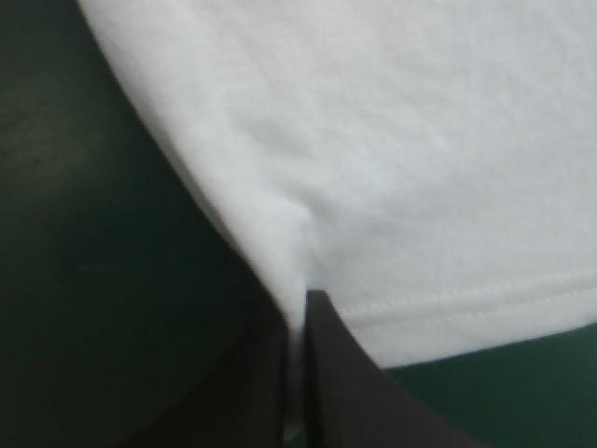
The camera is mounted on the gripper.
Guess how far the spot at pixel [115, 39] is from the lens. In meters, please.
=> 0.086 meters.
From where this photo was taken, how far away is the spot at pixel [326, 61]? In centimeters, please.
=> 9.6 centimeters.
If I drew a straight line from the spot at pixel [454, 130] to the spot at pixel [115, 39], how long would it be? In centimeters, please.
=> 7.3 centimeters.
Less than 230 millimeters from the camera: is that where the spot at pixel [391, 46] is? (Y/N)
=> Y.
